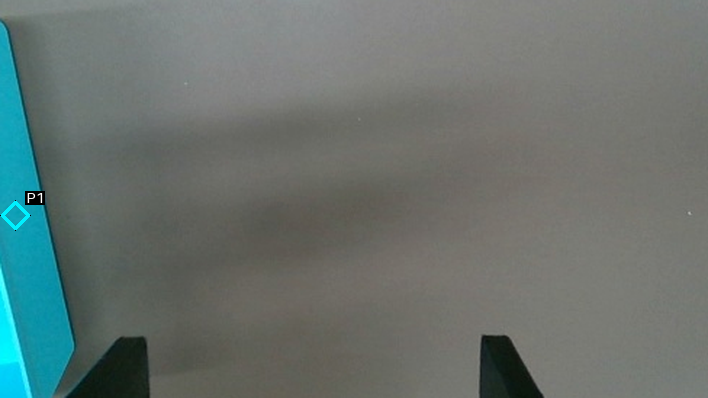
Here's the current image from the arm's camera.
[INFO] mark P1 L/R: left
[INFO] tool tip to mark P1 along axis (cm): 25.3
